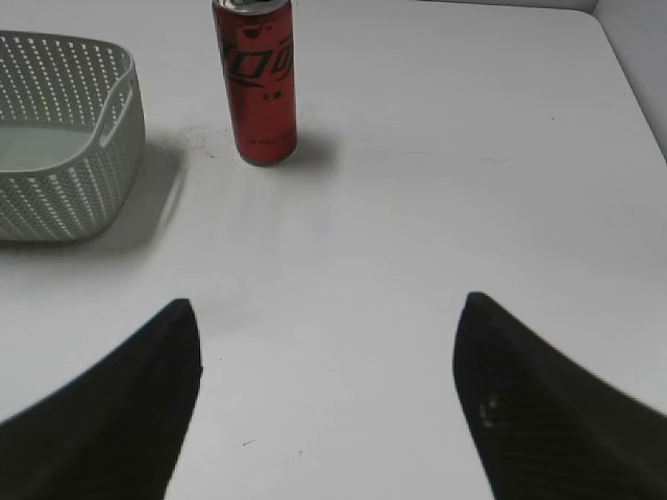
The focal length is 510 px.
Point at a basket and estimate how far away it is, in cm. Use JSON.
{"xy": [73, 132], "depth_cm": 45.8}
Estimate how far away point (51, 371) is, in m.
0.323
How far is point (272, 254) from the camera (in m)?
0.381
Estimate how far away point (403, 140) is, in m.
0.462
